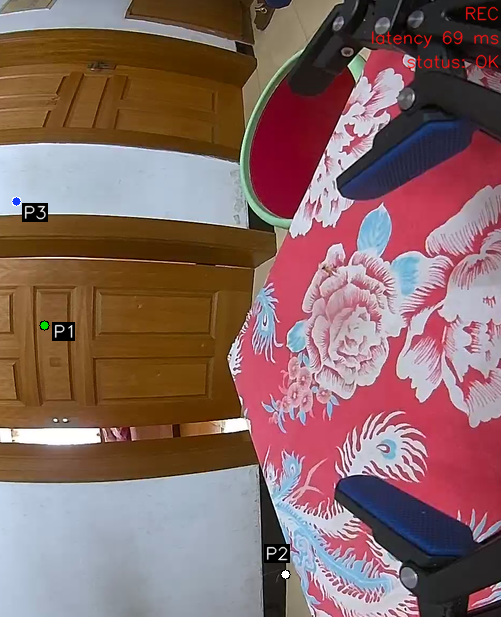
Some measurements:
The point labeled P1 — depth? ~1.220 metres
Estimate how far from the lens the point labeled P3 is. ~0.978 metres
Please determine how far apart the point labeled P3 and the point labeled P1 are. ~0.551 metres
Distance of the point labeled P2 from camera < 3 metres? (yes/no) Yes
